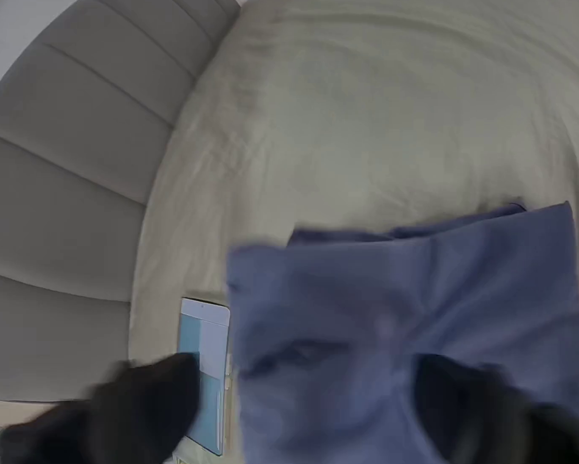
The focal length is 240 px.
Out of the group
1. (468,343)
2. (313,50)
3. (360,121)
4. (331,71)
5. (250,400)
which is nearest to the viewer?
(468,343)

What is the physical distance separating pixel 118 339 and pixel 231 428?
231mm

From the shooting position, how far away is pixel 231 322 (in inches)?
8.37

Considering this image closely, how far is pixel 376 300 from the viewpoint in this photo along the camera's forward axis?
149mm

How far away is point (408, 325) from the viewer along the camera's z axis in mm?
138

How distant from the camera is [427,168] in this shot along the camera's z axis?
0.167 meters

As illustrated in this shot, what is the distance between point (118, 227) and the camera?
31.6cm

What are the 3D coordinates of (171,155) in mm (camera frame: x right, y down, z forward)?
(-211, -138, 388)

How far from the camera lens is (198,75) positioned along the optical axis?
1.500 ft

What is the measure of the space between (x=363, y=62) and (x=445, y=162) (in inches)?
6.50

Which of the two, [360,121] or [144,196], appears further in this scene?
[144,196]

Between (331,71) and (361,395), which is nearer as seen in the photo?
(361,395)

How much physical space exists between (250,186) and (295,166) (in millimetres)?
55

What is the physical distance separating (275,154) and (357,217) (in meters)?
0.119

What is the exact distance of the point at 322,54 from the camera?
0.884 ft

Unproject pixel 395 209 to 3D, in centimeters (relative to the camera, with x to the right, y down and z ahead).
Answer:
(8.1, -1.8, 17.2)

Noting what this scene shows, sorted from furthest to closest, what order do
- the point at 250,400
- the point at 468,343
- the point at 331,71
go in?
the point at 331,71 > the point at 250,400 > the point at 468,343

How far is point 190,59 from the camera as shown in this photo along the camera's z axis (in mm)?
433

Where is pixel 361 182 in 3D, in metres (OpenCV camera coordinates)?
(0.060, -0.042, 0.192)

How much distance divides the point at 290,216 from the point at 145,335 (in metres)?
0.282

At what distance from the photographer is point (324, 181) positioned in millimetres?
211

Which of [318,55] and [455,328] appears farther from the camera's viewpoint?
[318,55]

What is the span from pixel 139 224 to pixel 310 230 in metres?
0.305
